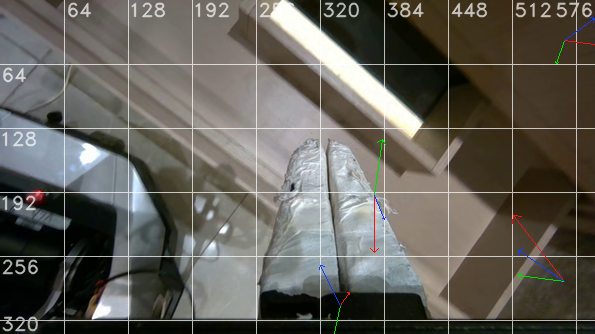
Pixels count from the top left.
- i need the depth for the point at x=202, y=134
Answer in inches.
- approx. 14.9 inches
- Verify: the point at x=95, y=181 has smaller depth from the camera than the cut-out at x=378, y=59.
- yes
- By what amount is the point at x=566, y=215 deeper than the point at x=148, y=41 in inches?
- approx. 3.0 inches
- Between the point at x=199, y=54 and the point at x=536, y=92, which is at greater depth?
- the point at x=199, y=54
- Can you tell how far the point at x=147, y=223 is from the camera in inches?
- approx. 20.9 inches
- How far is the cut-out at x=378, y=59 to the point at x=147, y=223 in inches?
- approx. 21.8 inches
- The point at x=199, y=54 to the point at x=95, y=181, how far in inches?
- approx. 10.7 inches
